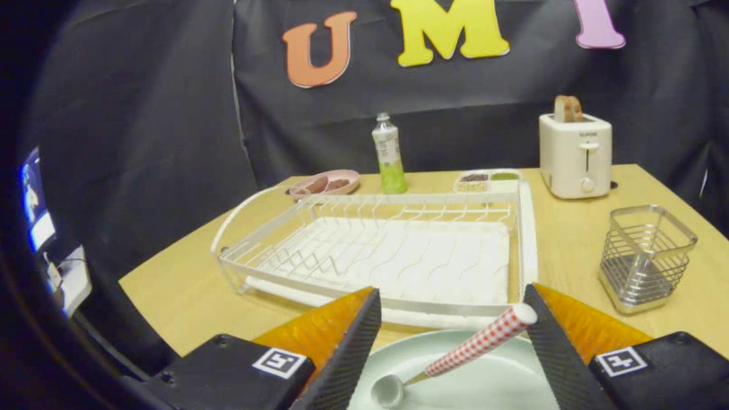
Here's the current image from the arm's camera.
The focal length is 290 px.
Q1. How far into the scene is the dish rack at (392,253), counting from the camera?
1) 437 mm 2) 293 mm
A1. 1) 437 mm

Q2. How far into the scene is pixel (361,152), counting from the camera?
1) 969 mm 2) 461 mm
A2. 1) 969 mm

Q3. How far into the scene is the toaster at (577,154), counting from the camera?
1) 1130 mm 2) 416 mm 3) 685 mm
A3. 2) 416 mm

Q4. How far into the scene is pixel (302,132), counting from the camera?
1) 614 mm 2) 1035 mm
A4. 2) 1035 mm

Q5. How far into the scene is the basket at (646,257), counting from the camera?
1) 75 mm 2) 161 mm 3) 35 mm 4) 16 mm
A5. 2) 161 mm

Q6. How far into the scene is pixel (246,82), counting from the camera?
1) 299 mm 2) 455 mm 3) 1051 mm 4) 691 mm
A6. 3) 1051 mm

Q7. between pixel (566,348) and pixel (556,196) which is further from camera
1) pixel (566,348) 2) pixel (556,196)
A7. 2) pixel (556,196)

